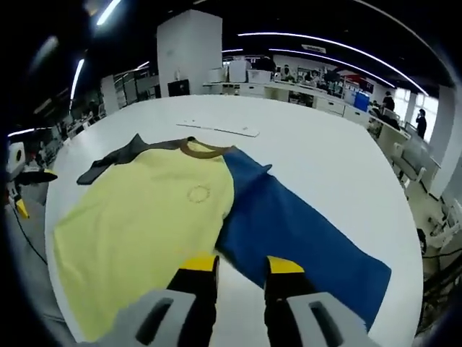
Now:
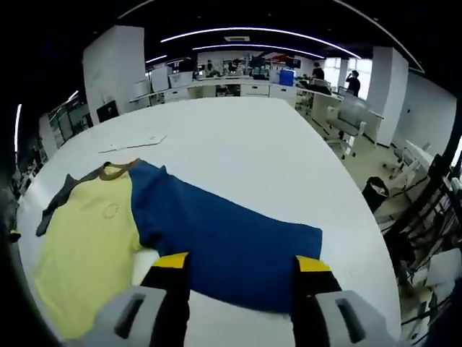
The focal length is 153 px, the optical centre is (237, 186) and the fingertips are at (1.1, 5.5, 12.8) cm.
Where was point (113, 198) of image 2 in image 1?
[202, 180]
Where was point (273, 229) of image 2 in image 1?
[355, 258]
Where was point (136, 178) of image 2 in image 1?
[235, 167]
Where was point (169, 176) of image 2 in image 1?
[270, 177]
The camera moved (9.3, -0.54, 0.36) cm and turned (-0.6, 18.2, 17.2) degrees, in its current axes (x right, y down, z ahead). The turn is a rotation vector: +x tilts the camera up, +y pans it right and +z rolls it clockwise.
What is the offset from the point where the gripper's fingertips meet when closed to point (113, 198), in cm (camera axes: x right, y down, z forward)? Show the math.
Match in image 1: (202, 180)
Lens distortion: too large to triangulate
Depth by eye ~ 20.2 cm
Right of the camera ~ -21.8 cm
Down from the camera ~ 2.1 cm
From the fingertips = (right, down, depth) - fingertips = (-21.8, 2.1, 20.2) - (1.1, 5.5, 12.8) = (-22.9, -3.4, 7.4) cm
Between the fingers? no
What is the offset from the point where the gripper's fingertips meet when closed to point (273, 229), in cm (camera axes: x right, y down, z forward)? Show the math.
Match in image 1: (355, 258)
Lens distortion: too large to triangulate
Depth by eye ~ 17.1 cm
Right of the camera ~ 4.2 cm
Down from the camera ~ 5.1 cm
From the fingertips = (right, down, depth) - fingertips = (4.2, 5.1, 17.1) - (1.1, 5.5, 12.8) = (3.1, -0.4, 4.3) cm
Between the fingers? no
